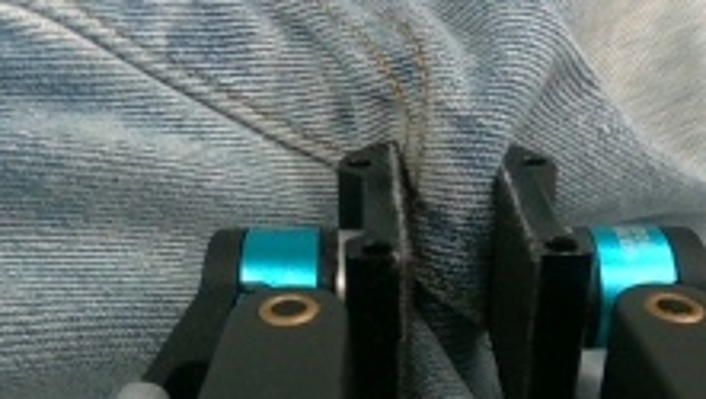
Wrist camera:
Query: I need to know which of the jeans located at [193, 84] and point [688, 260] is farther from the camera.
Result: jeans located at [193, 84]
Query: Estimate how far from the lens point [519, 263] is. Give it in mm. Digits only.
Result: 93
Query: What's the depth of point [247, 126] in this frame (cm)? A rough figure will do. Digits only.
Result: 13
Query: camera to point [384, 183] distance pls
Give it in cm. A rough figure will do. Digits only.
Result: 10
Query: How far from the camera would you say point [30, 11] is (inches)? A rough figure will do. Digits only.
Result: 5
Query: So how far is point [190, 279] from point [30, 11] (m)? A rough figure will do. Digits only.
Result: 0.05
